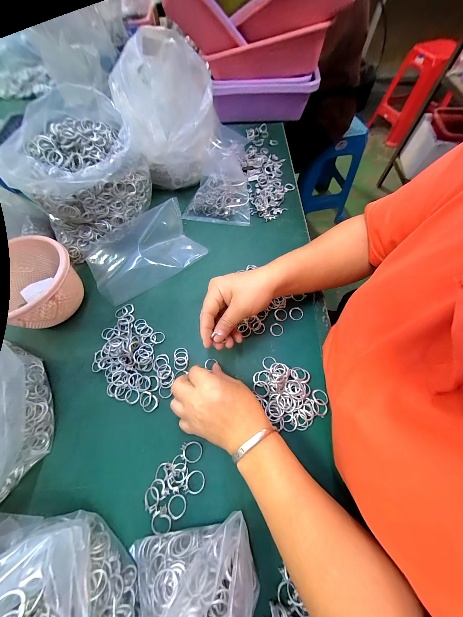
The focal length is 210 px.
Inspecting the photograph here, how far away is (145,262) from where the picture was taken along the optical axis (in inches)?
14.18

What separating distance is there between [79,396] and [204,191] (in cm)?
44.1

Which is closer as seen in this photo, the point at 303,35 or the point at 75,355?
the point at 75,355

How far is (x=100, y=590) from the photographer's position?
0.20 m

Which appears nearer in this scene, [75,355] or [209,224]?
[75,355]

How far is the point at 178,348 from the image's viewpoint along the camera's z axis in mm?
331

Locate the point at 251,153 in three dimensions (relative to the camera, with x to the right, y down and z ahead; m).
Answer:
(0.048, -0.385, 0.529)

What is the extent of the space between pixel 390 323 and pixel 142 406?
12.28 inches

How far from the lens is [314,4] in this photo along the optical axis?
397 mm

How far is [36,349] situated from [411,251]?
518 mm

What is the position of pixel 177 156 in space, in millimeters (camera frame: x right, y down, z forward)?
(-103, -287, 400)

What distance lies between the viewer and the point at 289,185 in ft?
1.58

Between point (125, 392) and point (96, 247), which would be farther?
point (96, 247)

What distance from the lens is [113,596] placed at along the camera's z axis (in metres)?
0.20

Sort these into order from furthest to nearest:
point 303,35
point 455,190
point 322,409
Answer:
1. point 303,35
2. point 322,409
3. point 455,190

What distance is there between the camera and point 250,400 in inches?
9.32

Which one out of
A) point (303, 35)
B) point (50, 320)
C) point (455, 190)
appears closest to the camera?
point (455, 190)

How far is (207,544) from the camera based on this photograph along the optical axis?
206 millimetres

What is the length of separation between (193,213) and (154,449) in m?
0.43

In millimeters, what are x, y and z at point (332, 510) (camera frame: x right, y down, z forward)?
(87, 176, 183)

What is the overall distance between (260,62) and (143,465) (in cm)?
79.3

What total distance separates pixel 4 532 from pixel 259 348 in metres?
0.36

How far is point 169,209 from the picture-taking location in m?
0.40
